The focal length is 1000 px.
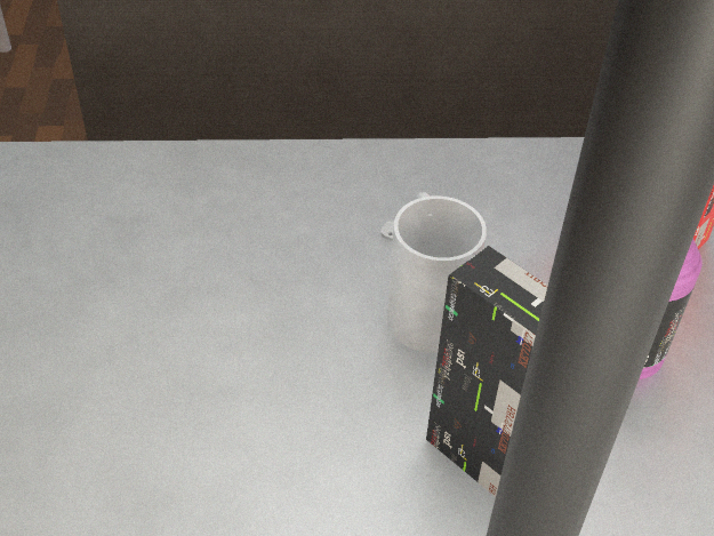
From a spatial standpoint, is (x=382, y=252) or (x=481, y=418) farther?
(x=382, y=252)

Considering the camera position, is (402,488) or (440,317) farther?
(440,317)

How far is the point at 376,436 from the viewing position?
735mm

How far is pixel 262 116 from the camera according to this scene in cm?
139.6

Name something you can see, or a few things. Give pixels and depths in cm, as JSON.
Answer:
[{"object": "mug", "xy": [424, 273], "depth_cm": 72.7}]

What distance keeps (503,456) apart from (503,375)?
0.078 meters

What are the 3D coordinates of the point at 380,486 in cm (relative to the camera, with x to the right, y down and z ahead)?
(1.7, 15.5, 70.6)

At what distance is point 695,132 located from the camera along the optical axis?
0.909 feet

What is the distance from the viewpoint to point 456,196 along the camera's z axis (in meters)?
0.918

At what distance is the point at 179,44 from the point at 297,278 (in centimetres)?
58.1

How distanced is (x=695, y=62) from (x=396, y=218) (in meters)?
0.485

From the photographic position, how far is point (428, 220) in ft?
2.542

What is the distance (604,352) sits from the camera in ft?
1.145

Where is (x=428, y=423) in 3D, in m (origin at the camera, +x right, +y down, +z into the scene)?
(0.052, 0.112, 0.717)

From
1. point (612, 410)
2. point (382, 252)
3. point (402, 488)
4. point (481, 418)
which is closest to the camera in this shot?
point (612, 410)

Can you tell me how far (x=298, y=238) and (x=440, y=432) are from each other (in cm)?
24.4

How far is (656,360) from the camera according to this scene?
0.765 metres

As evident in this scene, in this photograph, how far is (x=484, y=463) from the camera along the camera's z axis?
0.688 meters
